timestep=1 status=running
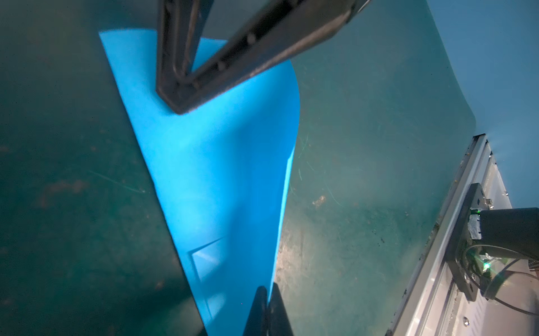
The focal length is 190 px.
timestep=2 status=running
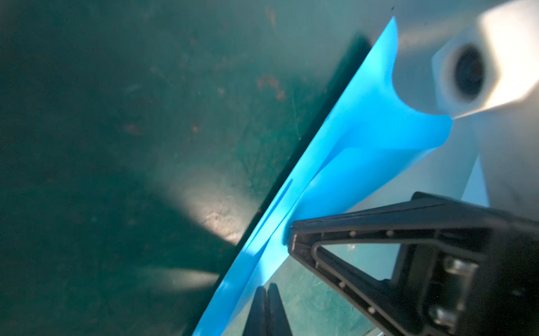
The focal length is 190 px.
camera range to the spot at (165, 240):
7cm.
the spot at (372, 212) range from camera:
10cm.
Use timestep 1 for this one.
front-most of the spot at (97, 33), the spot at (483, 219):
The spot at (97, 33).
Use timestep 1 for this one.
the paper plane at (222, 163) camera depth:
10cm.
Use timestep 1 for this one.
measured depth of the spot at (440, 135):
29cm.
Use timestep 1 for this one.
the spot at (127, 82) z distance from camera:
9cm.
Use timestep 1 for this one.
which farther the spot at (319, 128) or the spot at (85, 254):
The spot at (319, 128).
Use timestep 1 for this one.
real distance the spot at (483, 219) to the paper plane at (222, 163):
39cm.
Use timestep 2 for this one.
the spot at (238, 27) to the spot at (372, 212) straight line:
10cm.
